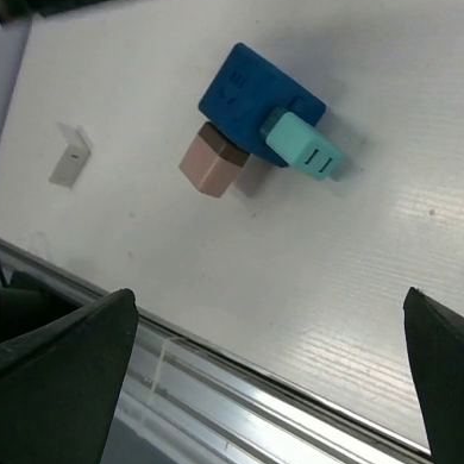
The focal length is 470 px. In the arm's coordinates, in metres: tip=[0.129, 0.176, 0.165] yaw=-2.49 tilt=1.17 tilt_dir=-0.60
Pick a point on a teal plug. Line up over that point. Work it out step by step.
Teal plug: pixel (302, 146)
Spot straight below the gripper: (442, 319)
Gap right in the image ≈ -0.068 m
Gap up in the image ≈ 0.109 m
Image right, in the arm's axes = (cos(yaw), sin(yaw)) = (cos(-2.49), sin(-2.49)) = (-0.795, -0.606)
Image up, in the arm's axes = (-sin(yaw), cos(yaw)) = (0.606, -0.795)
Move = gap right × image right + gap up × image up = -0.068 × (-0.795, -0.606) + 0.109 × (0.606, -0.795) = (0.120, -0.045) m
Target = tip + move = (0.129, 0.176) + (0.120, -0.045) = (0.249, 0.131) m
Length of the move = √(0.120² + (-0.045)²) = 0.128 m
Lined up before moving (within 0.02 m)? 0.128 ≥ 0.02, so no
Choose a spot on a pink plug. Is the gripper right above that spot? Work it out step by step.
Pink plug: pixel (211, 164)
Spot straight below the gripper: (442, 319)
Gap right in the image ≈ -0.148 m
Gap up in the image ≈ 0.114 m
Image right, in the arm's axes = (cos(yaw), sin(yaw)) = (cos(-2.49), sin(-2.49)) = (-0.795, -0.606)
Image up, in the arm's axes = (-sin(yaw), cos(yaw)) = (0.606, -0.795)
Move = gap right × image right + gap up × image up = -0.148 × (-0.795, -0.606) + 0.114 × (0.606, -0.795) = (0.187, -0.001) m
Target = tip + move = (0.129, 0.176) + (0.187, -0.001) = (0.316, 0.175) m
Length of the move = √(0.187² + (-0.001)²) = 0.187 m
Lined up (within 0.02 m)? 0.187 ≥ 0.02, so no
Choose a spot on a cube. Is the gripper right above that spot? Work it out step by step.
Cube: pixel (258, 99)
Spot straight below the gripper: (442, 319)
Gap right in the image ≈ -0.096 m
Gap up in the image ≈ 0.148 m
Image right, in the arm's axes = (cos(yaw), sin(yaw)) = (cos(-2.49), sin(-2.49)) = (-0.795, -0.606)
Image up, in the arm's axes = (-sin(yaw), cos(yaw)) = (0.606, -0.795)
Move = gap right × image right + gap up × image up = -0.096 × (-0.795, -0.606) + 0.148 × (0.606, -0.795) = (0.166, -0.059) m
Target = tip + move = (0.129, 0.176) + (0.166, -0.059) = (0.295, 0.117) m
Length of the move = √(0.166² + (-0.059)²) = 0.176 m
Lined up (within 0.02 m)? 0.176 ≥ 0.02, so no
